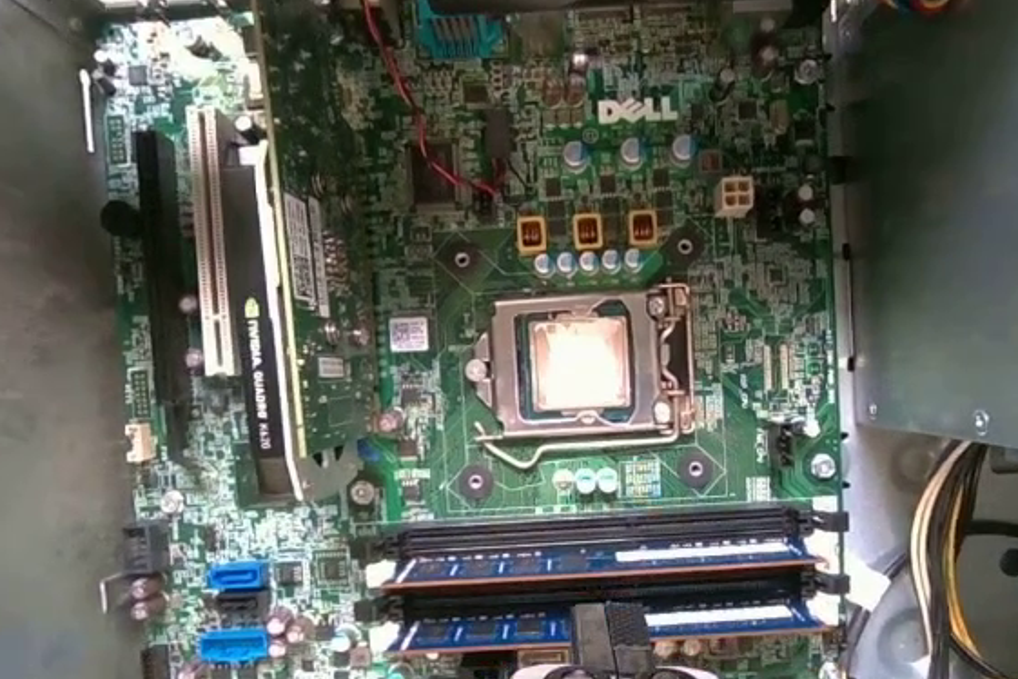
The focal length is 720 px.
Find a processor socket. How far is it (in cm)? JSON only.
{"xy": [565, 365], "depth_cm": 23.9}
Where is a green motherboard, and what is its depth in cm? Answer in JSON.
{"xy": [637, 186], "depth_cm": 24.1}
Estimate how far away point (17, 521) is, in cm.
19.8
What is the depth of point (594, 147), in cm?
24.0
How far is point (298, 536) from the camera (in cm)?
24.8
